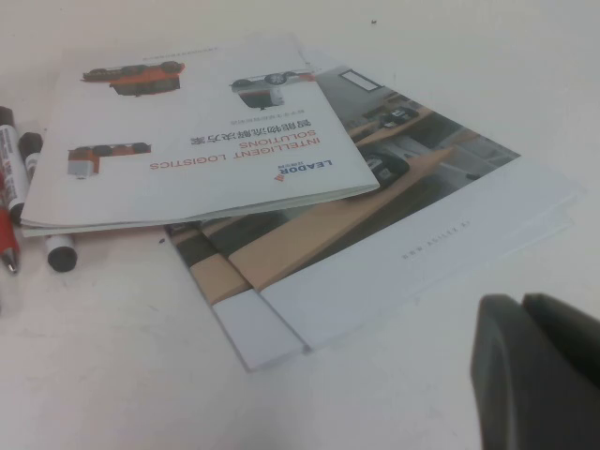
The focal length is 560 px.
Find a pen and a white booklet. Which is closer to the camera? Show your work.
Pen: pixel (61, 253), depth ≈ 32.7 cm
White booklet: pixel (223, 130), depth ≈ 44.1 cm
Depths: 32.7 < 44.1
Closer to the camera: pen
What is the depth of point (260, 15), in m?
0.64
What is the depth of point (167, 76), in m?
0.52
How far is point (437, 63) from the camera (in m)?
0.52
